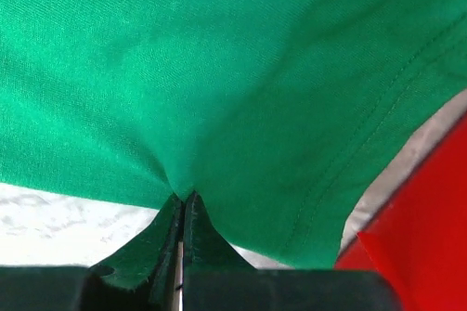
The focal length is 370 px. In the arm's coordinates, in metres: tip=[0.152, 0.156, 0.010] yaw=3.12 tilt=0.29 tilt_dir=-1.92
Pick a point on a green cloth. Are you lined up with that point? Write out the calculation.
Green cloth: at (253, 72)
Where the gripper would land: (185, 200)
Offset right in the image ≈ 0.025 m
Offset up in the image ≈ 0.054 m
Image right, in the arm's axes = (cos(yaw), sin(yaw)) = (cos(3.12), sin(3.12)) = (-1.000, 0.022)
Image up, in the arm's axes = (-sin(yaw), cos(yaw)) = (-0.022, -1.000)
Move = offset right · image right + offset up · image up = 0.025 · (-1.000, 0.022) + 0.054 · (-0.022, -1.000) = (-0.026, -0.053) m
Target = tip + move = (0.152, 0.156) + (-0.026, -0.053) = (0.126, 0.103) m
Length of the move = √((-0.026)² + (-0.053)²) = 0.059 m
Lined up (within 0.02 m)? 0.059 ≥ 0.02, so no
